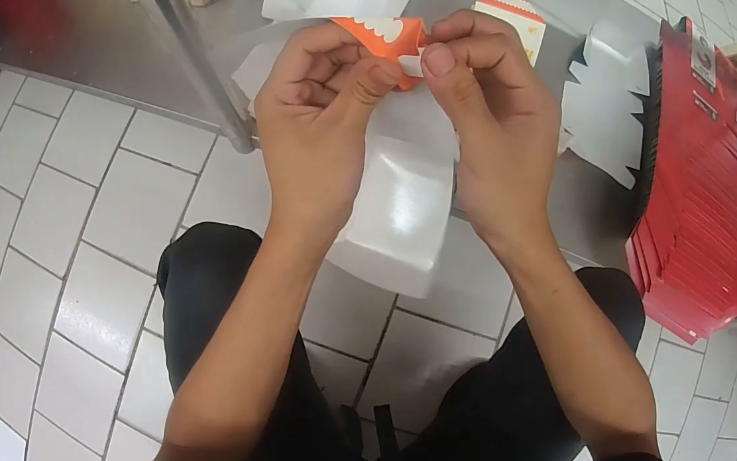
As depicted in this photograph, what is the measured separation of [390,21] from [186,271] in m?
0.285

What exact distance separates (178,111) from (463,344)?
0.594 metres

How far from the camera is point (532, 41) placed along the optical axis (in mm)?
507

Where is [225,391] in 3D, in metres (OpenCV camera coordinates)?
(-0.099, 0.117, 0.263)

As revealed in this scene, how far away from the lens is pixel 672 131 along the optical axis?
46.9 centimetres

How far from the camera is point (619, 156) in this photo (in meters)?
0.579

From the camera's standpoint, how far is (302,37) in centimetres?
19.8

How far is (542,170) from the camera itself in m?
0.201

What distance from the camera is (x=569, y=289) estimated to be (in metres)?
0.237

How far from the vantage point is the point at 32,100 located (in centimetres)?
69.7

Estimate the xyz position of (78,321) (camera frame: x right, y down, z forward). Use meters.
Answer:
(-0.560, 0.188, 0.636)

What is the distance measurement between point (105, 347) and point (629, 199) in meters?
0.964

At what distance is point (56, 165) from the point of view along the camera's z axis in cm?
67.8

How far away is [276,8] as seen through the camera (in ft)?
1.908

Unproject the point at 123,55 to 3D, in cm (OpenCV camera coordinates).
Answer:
(-40.0, -29.0, 54.2)
